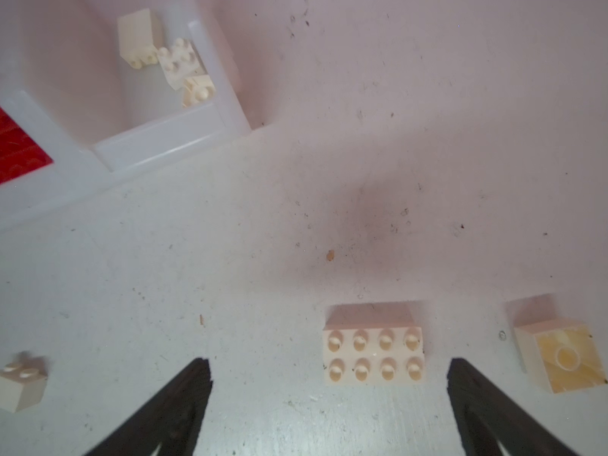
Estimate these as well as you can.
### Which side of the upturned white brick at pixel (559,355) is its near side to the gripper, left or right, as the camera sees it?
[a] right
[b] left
b

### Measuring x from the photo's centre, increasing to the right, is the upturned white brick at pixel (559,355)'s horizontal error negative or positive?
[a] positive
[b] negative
a

